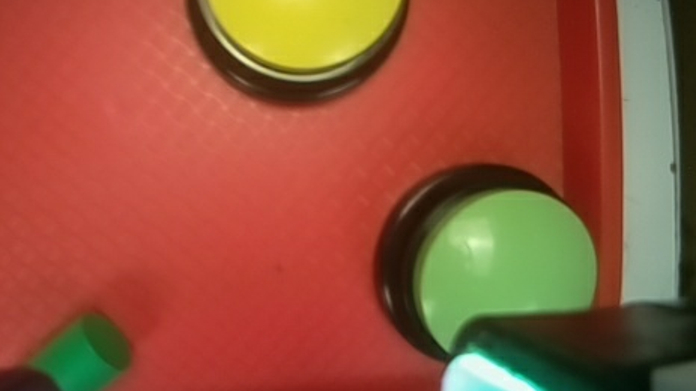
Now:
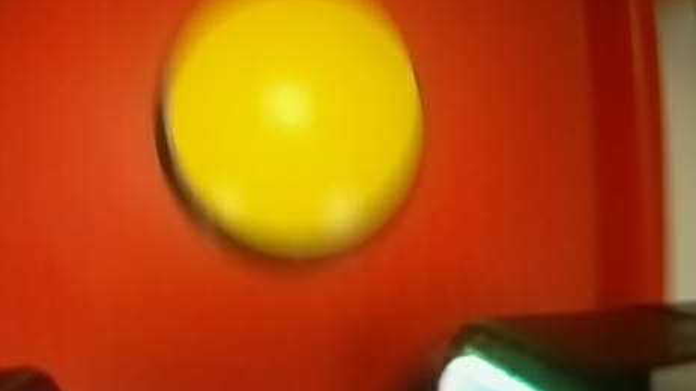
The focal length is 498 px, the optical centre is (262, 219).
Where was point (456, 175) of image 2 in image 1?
[441, 38]
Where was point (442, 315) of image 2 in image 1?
[431, 157]
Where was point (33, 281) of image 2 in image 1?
[85, 136]
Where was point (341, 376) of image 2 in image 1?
[348, 211]
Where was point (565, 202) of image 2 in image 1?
[534, 61]
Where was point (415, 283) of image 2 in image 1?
[408, 131]
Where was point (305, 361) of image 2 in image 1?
[317, 199]
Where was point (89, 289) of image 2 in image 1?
[133, 141]
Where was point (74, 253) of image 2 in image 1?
[119, 110]
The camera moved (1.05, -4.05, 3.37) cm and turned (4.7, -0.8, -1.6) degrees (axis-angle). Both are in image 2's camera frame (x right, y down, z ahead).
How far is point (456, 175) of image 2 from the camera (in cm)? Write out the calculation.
Match in image 1: (441, 38)
Lens distortion: small
With the camera's turn undone = (441, 38) rotated by (-4.7, 0.8, 1.6) degrees = (449, 87)
Disparity in y = 87 - 175 = -88 px
Pixels from centre = 87 - 219 = -132 px
Depth = (focal length * move down - pixels from centre * move ahead) / disparity = (498 * (-4.05) - (-132) * 3.37) / (-88) = (-2016.9 - (-444.84)) / (-88) = -1572.06 / (-88) = 17.9 cm
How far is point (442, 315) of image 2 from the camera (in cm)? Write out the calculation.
Match in image 1: (431, 157)
Lens distortion: small
With the camera's turn undone = (431, 157) rotated by (-4.7, 0.8, 1.6) degrees = (439, 203)
Disparity in y = 203 - 315 = -112 px
Pixels from centre = 203 - 219 = -16 px
Depth = (focal length * move down - pixels from centre * move ahead) / disparity = (498 * (-4.05) - (-16) * 3.37) / (-112) = (-2016.9 - (-53.92)) / (-112) = -1962.98 / (-112) = 17.5 cm
